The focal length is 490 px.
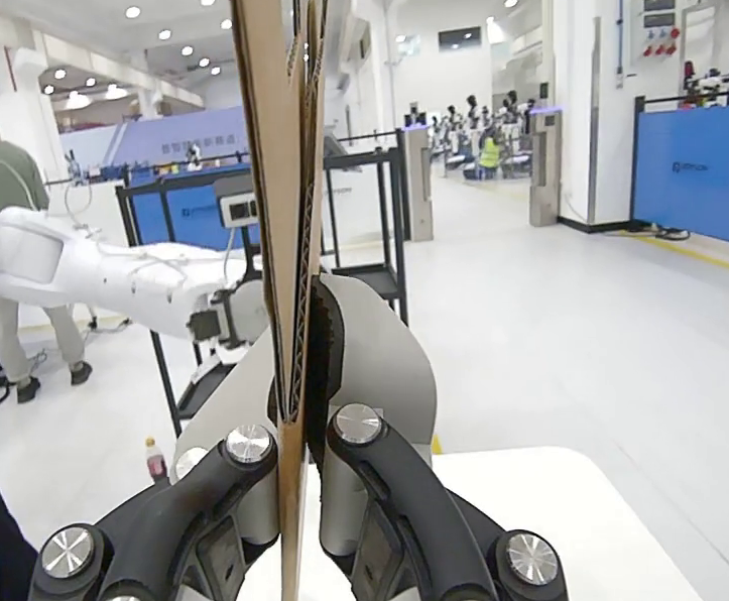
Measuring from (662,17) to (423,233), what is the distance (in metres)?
2.44

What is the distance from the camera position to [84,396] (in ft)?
7.78

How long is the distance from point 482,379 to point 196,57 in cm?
499.1

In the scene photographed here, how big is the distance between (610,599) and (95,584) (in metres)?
0.54

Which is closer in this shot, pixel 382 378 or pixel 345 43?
pixel 382 378

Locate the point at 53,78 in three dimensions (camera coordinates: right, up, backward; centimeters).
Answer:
(-358.0, 250.9, -514.6)

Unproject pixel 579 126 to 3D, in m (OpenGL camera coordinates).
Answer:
(1.690, 1.383, -4.050)

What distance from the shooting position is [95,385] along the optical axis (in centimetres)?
249.8

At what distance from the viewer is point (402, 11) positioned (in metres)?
5.53

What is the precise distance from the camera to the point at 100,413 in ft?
7.15

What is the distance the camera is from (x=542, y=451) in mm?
674

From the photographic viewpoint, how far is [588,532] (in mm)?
542

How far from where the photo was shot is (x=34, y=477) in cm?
175.3

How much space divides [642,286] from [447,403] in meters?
1.69

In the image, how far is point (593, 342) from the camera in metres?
2.42

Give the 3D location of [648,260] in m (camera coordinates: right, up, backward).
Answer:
(1.876, 0.245, -3.389)

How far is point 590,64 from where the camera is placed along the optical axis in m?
3.72

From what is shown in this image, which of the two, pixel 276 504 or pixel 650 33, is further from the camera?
pixel 650 33

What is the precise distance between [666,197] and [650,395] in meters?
2.61

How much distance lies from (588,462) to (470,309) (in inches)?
92.43

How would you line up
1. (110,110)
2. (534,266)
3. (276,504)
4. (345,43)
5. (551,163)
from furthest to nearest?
(345,43) > (110,110) > (551,163) > (534,266) > (276,504)

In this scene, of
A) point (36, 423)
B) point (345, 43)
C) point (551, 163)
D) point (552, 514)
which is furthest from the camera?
point (345, 43)

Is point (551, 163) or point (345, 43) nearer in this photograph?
point (551, 163)
